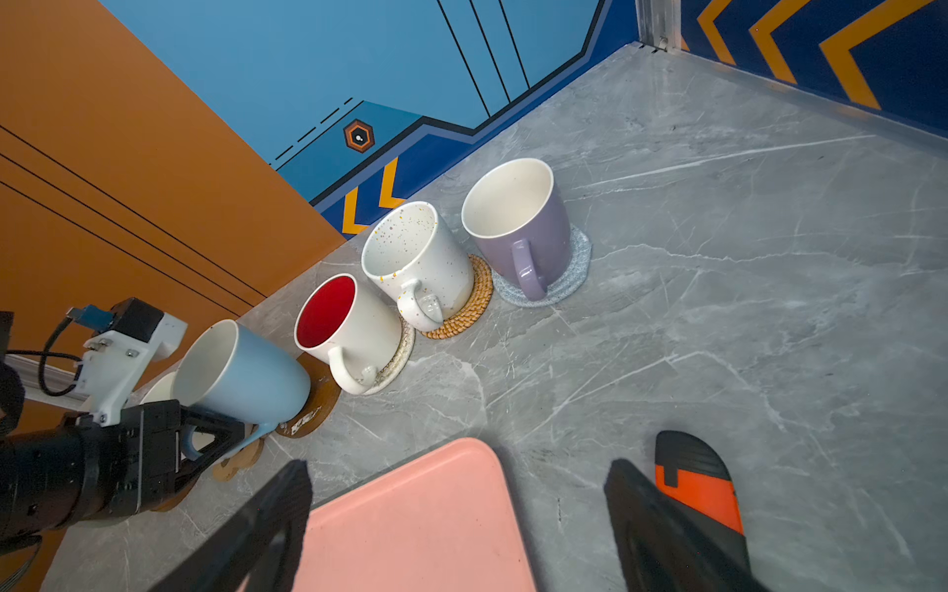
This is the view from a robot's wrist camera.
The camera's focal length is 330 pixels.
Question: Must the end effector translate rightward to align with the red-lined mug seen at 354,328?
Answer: no

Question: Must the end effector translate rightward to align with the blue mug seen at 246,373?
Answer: no

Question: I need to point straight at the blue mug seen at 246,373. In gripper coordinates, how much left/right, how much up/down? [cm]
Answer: The sideways and vertical offset from the gripper's axis to the blue mug seen at 246,373 is 20.3 centimeters to the left and 12.5 centimeters down.

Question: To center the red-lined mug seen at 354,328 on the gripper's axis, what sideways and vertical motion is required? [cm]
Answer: To center the red-lined mug seen at 354,328 on the tool axis, the gripper moves 10.1 centimeters to the left and 9.2 centimeters down.

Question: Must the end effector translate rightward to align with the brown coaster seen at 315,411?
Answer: no

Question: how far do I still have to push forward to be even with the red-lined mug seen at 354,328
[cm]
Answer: I'd say 21.0 centimeters.

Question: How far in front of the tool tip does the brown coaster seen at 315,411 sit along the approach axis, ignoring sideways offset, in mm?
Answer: Something like 221 millimeters.

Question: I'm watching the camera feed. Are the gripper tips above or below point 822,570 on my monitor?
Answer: In the picture, the gripper tips are above point 822,570.

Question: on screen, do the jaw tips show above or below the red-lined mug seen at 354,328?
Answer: In the picture, the jaw tips are below the red-lined mug seen at 354,328.

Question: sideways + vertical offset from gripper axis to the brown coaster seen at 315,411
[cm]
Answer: The gripper should go 16.5 centimeters to the left and 20.4 centimeters down.

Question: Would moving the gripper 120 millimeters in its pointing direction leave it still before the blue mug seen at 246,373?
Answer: yes

